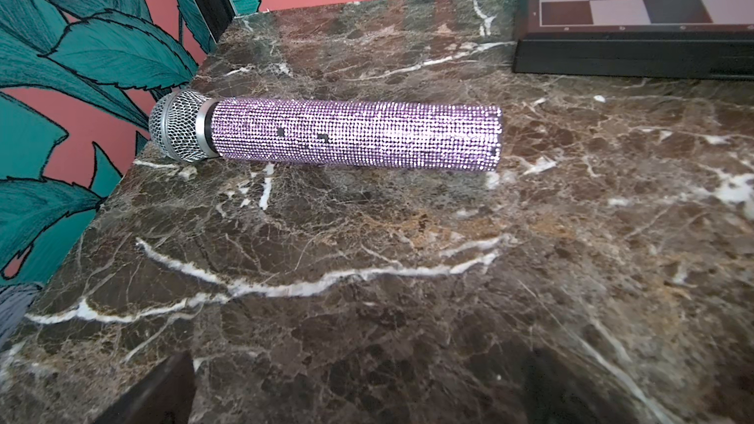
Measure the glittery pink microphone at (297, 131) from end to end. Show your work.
Actual span ≈ 22.6 cm
Endpoints: (149, 123), (499, 142)
Span in pixels = √((499 - 149)² + (142 - 123)²) = 351 px
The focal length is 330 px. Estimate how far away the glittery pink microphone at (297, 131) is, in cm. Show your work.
Depth = focal length · actual span / span in pixels = 330 · 22.6 / 351 = 21.2 cm
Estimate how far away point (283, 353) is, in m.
0.166
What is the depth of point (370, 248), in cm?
19.2
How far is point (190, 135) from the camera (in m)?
0.226
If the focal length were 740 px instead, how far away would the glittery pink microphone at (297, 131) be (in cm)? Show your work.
Depth = focal length · actual span / span in pixels = 740 · 22.6 / 351 = 47.6 cm
